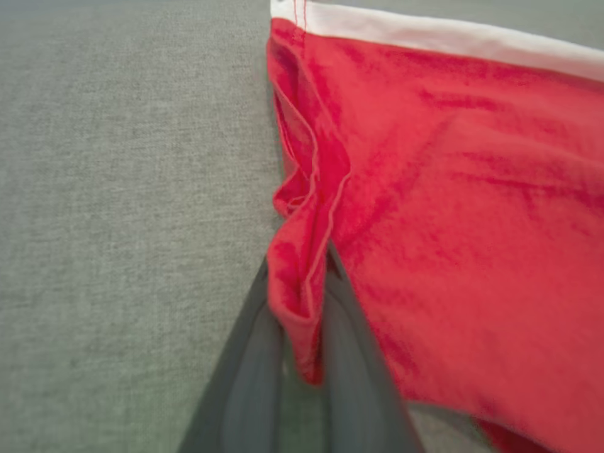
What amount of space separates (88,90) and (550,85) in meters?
0.23

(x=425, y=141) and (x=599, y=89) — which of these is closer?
(x=425, y=141)

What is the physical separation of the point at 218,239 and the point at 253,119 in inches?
2.37

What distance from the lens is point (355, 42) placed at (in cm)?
16.1

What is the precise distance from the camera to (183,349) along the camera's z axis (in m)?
0.09

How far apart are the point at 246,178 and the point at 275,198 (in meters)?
0.02

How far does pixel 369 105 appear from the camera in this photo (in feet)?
0.46

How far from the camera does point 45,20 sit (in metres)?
0.17

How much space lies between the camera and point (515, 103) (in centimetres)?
14.5

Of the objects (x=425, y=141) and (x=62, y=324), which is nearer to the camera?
(x=62, y=324)

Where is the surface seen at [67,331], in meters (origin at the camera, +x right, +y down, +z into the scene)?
(-0.068, 0.031, 0.087)

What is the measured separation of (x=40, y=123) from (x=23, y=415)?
0.11m

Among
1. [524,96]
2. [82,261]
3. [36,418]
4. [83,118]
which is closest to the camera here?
[36,418]

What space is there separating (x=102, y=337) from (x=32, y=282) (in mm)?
31

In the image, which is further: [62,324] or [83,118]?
[83,118]

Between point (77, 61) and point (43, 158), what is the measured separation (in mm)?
71

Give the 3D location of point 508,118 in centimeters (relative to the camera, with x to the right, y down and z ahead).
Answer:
(9.6, -5.0, 14.1)

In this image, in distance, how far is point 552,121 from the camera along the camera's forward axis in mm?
140

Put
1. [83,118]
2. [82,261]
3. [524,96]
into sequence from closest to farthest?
[82,261] < [83,118] < [524,96]

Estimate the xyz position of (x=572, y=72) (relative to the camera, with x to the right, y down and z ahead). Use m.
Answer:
(0.148, -0.084, 0.160)

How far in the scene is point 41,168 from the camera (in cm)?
11.3

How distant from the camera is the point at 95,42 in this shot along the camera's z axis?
162 millimetres

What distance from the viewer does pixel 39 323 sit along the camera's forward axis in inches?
3.41
